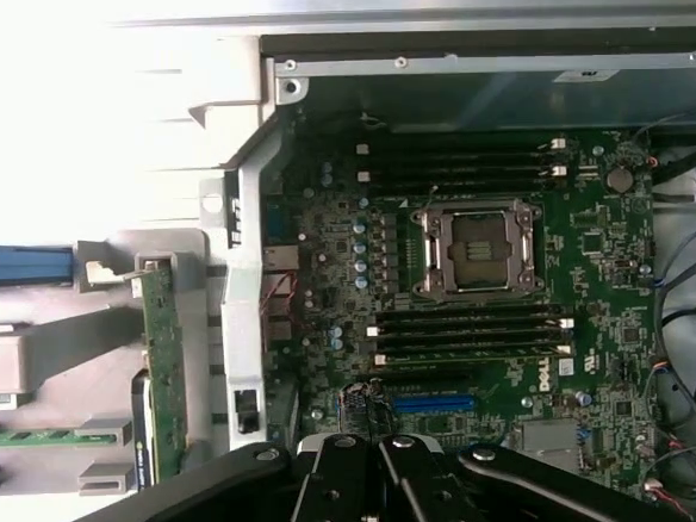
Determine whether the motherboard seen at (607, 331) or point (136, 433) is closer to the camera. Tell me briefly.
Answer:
Point (136, 433).
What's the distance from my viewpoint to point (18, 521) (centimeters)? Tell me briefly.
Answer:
37.0 cm, roughly.
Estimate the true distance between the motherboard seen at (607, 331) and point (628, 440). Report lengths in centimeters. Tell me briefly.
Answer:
Close to 8.9 cm.
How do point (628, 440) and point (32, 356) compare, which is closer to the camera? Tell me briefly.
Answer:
Point (32, 356) is closer.
